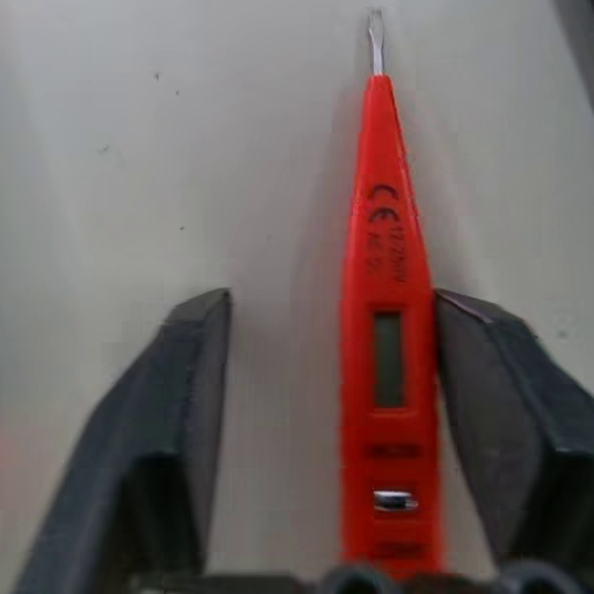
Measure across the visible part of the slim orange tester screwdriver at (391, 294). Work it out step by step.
Physical size ≈ 1.6 cm
Endpoints: (342, 294), (431, 294)
Apparent size = 431 − 342 = 89 px
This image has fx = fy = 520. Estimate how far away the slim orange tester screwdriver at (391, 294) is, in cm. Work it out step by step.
Depth = focal length × physical size / apparent size = 520 × 1.6 / 89 = 9.3 cm
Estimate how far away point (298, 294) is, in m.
0.105
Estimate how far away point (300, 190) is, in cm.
10.8
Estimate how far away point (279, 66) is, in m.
0.112
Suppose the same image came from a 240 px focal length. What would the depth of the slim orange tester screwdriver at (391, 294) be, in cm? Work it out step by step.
Depth = focal length × physical size / apparent size = 240 × 1.6 / 89 = 4.3 cm
